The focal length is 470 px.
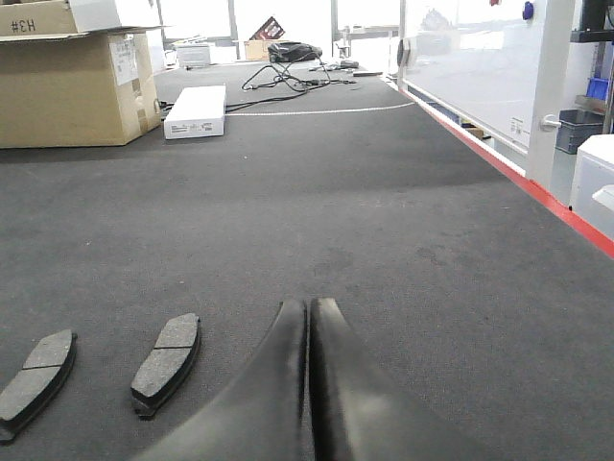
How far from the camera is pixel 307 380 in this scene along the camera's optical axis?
0.105m

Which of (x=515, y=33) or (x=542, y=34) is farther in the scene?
(x=515, y=33)

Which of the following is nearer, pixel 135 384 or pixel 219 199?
pixel 135 384

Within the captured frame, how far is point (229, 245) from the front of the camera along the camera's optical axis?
1.944 feet

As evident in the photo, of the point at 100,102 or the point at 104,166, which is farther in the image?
the point at 100,102

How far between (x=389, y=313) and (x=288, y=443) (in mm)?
390

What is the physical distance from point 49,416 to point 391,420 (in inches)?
14.24

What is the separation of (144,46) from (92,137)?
0.293 metres

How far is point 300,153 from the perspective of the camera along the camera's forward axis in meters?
0.985

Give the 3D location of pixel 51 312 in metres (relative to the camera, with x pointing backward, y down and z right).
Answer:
(-0.475, 0.096, -0.253)

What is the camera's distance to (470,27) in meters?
1.110

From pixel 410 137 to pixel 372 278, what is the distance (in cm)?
61.4

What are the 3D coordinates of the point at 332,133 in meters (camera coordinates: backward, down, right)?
(-1.135, -0.196, 0.060)

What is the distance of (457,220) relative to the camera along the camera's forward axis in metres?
0.628

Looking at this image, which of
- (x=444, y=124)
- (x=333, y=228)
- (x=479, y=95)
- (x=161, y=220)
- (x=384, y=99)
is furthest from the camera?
(x=384, y=99)

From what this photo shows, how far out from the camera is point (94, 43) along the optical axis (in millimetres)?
1023

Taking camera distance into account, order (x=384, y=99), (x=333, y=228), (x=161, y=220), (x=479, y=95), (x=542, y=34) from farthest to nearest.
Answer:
(x=384, y=99)
(x=479, y=95)
(x=542, y=34)
(x=161, y=220)
(x=333, y=228)

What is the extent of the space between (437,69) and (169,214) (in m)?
0.977

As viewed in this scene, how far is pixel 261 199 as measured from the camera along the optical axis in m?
0.738

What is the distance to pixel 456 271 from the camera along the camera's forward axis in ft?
1.664

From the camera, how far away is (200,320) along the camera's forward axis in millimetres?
449

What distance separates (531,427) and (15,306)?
1.572 feet

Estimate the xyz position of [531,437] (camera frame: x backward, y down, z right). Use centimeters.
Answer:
(-31.2, 14.4, 14.5)
